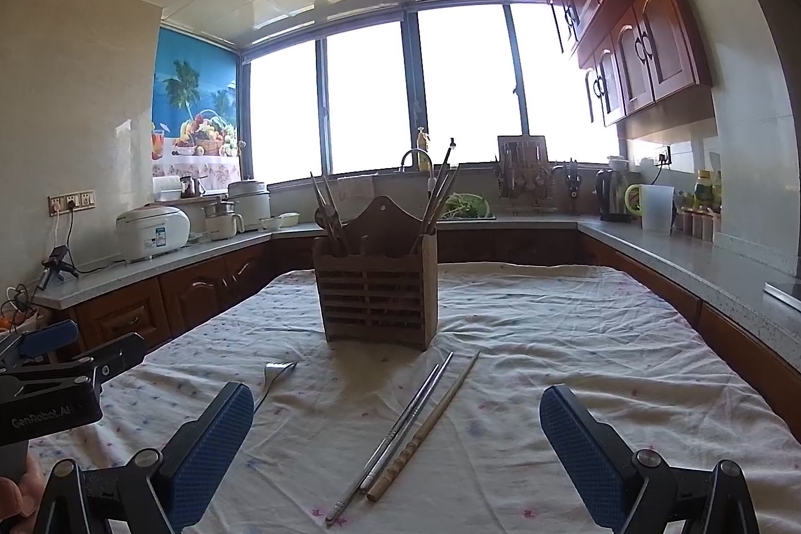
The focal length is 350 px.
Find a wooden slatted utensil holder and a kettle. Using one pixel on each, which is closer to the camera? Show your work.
Wooden slatted utensil holder: at (376, 293), depth ~ 41.3 cm
Kettle: at (612, 182), depth ~ 119.6 cm
Comparison: 41.3 < 119.6
Closer: wooden slatted utensil holder
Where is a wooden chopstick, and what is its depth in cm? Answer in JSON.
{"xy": [388, 475], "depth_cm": 21.1}
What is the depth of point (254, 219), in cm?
184.4
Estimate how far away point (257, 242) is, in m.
1.51
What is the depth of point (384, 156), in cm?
213.1
